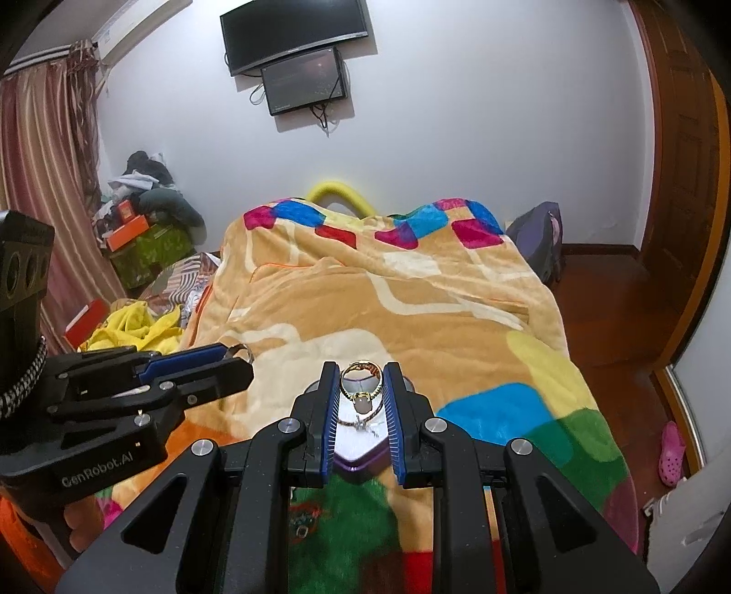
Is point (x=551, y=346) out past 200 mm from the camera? Yes.
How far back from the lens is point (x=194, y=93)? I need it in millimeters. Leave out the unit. 1109
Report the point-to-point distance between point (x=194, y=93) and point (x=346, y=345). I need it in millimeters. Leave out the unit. 1764
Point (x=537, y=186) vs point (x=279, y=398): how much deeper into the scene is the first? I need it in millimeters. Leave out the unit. 938
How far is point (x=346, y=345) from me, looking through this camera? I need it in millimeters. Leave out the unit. 330
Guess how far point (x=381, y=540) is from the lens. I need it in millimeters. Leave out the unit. 144
